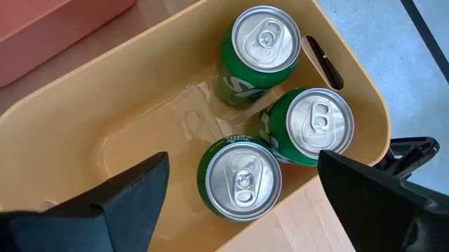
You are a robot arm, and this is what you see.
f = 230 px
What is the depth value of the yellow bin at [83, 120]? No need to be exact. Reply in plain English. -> The image puts the yellow bin at [83, 120] at a depth of 217 millimetres.
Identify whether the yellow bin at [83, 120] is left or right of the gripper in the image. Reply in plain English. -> In this image, the yellow bin at [83, 120] sits on the gripper's left.
